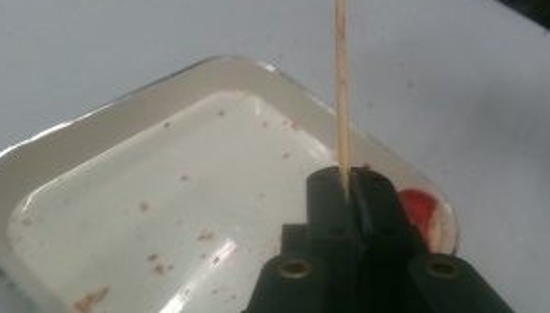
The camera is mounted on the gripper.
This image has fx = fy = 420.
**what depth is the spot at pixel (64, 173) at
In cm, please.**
Around 17 centimetres

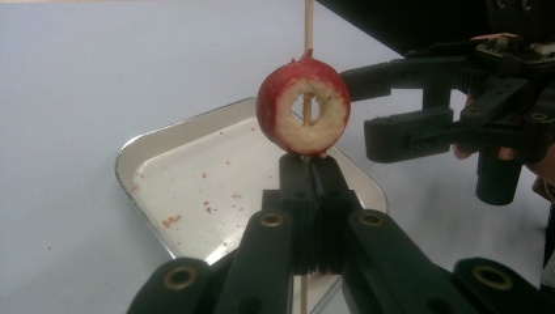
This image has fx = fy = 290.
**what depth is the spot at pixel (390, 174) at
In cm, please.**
Around 26 centimetres

